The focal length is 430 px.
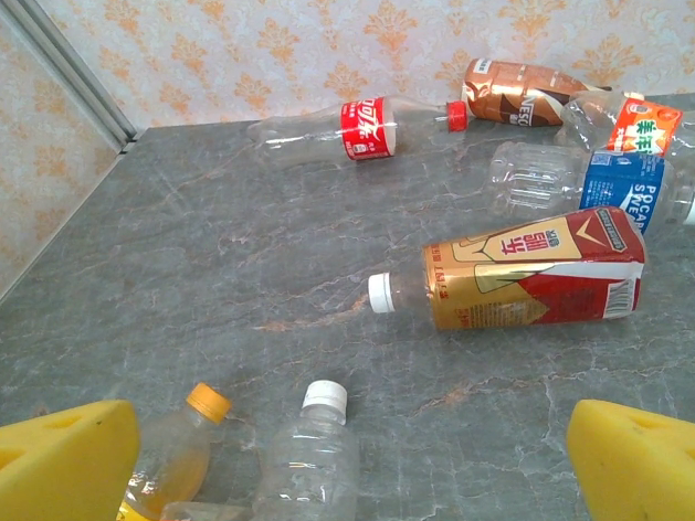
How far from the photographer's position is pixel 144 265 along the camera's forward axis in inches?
19.25

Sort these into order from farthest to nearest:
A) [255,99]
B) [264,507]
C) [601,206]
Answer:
1. [255,99]
2. [601,206]
3. [264,507]

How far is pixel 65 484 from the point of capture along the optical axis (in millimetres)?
72

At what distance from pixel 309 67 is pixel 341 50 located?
0.052 metres

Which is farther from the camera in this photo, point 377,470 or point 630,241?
point 377,470

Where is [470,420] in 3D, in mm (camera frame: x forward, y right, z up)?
(293, 83, -109)

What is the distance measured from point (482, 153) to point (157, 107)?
20.27 inches

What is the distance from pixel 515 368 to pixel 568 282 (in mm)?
74

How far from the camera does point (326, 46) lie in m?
0.507

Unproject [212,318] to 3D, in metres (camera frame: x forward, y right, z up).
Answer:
(0.412, -0.128, -0.055)

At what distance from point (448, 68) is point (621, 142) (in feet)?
0.690

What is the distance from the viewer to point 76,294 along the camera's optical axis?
49.1 cm

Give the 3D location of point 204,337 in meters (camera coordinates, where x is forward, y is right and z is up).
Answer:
(0.401, -0.132, -0.071)

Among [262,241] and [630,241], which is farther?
[262,241]

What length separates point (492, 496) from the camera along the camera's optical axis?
10.33 inches

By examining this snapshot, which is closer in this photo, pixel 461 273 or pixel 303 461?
pixel 303 461

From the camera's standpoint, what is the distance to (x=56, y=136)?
0.655m

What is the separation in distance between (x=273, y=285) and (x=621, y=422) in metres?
0.359

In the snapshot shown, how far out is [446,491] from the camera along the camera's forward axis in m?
0.271

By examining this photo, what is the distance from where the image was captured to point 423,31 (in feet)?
1.501

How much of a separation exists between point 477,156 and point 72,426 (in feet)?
1.427

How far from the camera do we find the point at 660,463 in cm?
6.8

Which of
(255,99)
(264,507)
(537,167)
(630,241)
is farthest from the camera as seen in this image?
(255,99)
